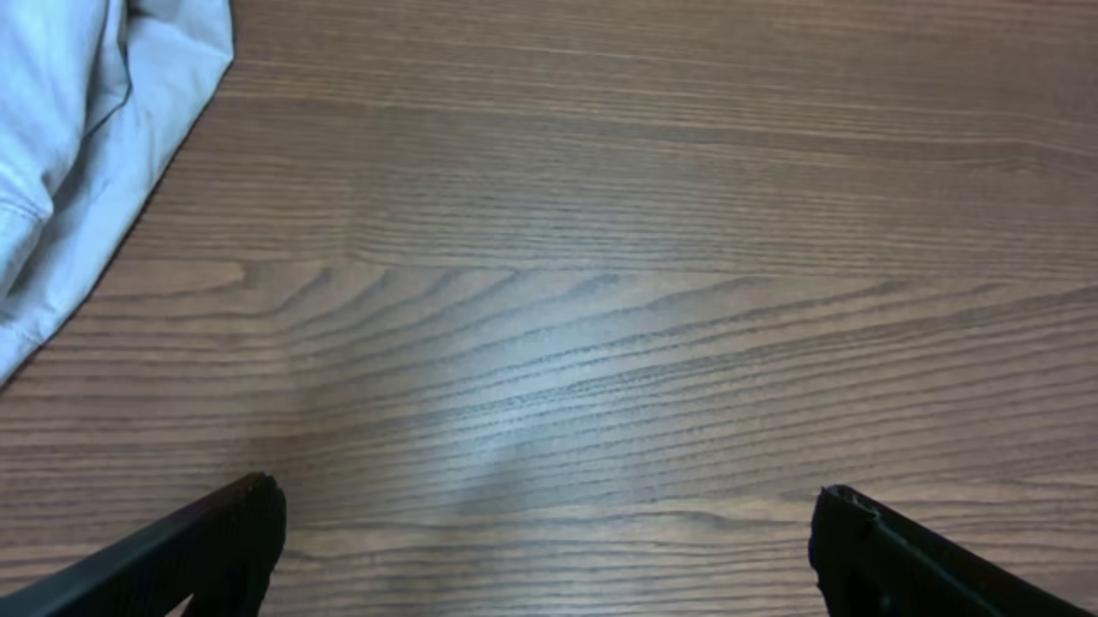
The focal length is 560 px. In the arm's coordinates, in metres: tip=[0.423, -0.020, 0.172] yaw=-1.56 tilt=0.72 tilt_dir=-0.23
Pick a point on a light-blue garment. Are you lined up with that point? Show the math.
Light-blue garment: pixel (112, 62)
Where the gripper would land if lowered vertically: (472, 465)
Error right in the image ~ -0.170 m
Error up in the image ~ 0.175 m
Image right, in the arm's axes = (cos(yaw), sin(yaw)) = (cos(-1.56), sin(-1.56)) = (0.011, -1.000)
Image up, in the arm's axes = (-sin(yaw), cos(yaw)) = (1.000, 0.011)
Move = error right * image right + error up * image up = -0.170 * (0.011, -1.000) + 0.175 * (1.000, 0.011) = (0.173, 0.172) m
Target = tip + move = (0.423, -0.020) + (0.173, 0.172) = (0.596, 0.152) m
Distance to move = sqrt(0.173**2 + 0.172**2) = 0.244 m
Lined up (within 0.02 m)? 0.244 >= 0.02, so no
